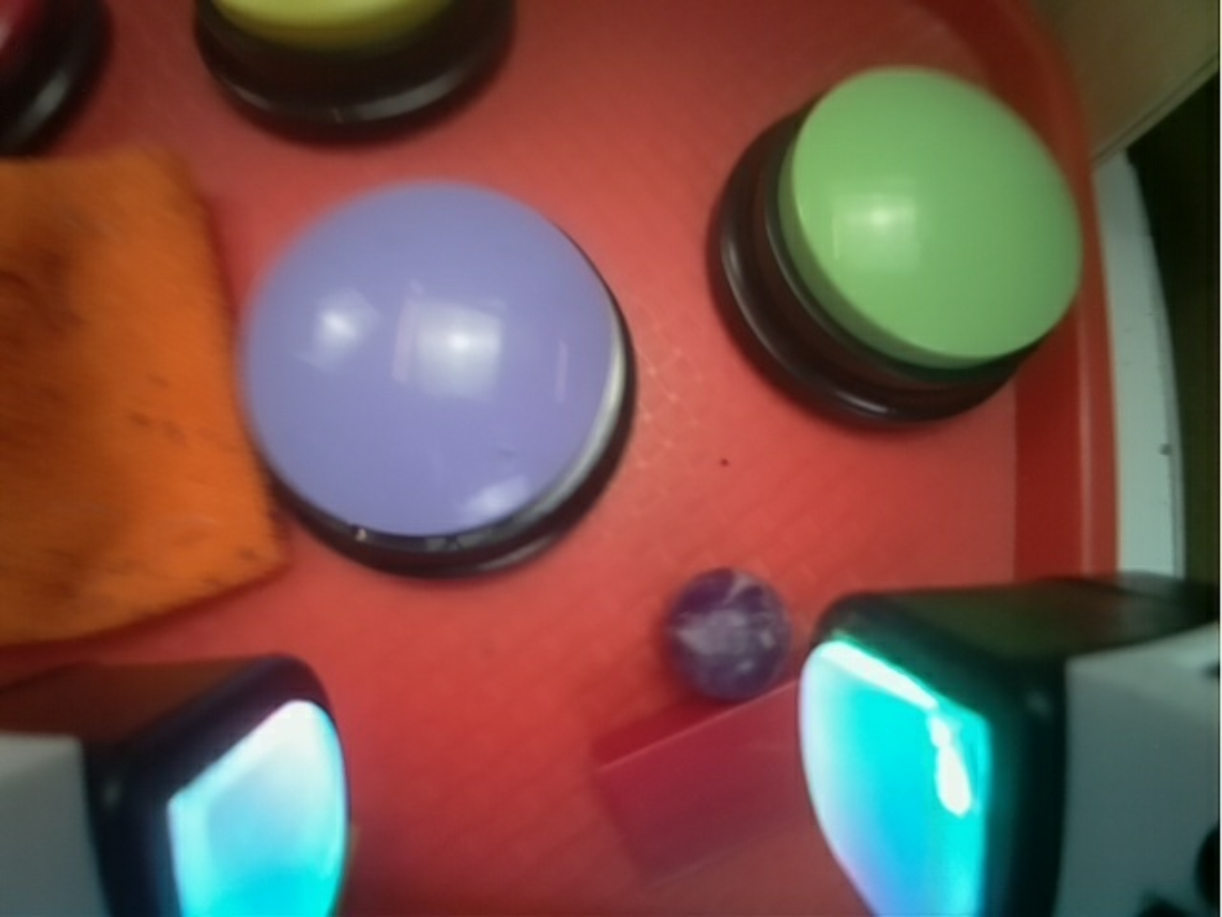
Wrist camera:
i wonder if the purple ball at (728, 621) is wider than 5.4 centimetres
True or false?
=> false
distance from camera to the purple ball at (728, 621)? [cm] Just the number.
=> 12.1
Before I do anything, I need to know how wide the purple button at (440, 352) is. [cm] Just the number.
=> 6.9
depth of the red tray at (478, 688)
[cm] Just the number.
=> 13.7
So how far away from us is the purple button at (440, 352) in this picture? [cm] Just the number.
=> 11.3
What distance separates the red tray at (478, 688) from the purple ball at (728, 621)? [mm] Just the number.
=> 57
